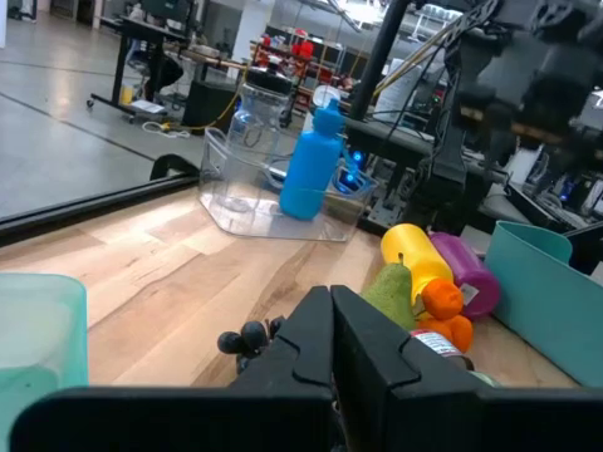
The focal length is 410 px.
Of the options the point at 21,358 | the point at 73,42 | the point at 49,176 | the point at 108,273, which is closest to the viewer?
the point at 21,358

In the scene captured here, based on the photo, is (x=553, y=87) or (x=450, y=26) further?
(x=450, y=26)

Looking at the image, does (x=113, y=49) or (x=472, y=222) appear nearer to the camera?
(x=472, y=222)

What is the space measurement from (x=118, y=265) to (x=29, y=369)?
0.138 m

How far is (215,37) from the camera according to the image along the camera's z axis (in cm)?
454.0

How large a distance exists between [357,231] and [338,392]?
2.047 ft

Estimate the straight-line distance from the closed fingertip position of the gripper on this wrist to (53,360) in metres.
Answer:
0.254

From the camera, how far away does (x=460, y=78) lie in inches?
27.36

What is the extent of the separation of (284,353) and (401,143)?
41.87 inches

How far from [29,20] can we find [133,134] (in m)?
3.912

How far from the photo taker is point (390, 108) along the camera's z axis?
1214mm

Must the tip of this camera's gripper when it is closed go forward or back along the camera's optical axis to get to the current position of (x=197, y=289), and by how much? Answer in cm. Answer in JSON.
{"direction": "forward", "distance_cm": 29.0}

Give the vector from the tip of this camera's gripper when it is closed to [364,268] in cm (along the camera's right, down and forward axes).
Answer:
(8.1, 3.9, 46.4)

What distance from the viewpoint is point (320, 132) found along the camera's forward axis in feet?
2.041

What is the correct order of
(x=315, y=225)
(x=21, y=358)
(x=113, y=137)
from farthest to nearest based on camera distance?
(x=113, y=137), (x=315, y=225), (x=21, y=358)

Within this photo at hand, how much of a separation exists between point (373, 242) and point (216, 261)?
0.308 metres

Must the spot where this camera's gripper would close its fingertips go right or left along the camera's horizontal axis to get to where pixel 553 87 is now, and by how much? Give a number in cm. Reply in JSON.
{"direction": "right", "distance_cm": 24.8}

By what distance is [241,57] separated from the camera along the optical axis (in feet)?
14.415

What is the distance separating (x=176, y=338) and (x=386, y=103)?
106.2cm

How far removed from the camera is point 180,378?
29.0 cm

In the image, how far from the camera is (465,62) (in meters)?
0.702

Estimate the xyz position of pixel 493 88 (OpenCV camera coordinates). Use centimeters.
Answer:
(21.7, -15.6, 46.4)

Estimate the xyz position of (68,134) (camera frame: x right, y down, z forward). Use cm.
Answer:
(-183.7, -71.8, 315.2)

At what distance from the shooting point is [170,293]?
379 mm

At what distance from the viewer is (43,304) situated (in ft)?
0.893

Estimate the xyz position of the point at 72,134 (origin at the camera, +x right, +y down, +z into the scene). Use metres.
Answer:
(-1.822, -0.724, 3.180)

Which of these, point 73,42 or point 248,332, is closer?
point 248,332
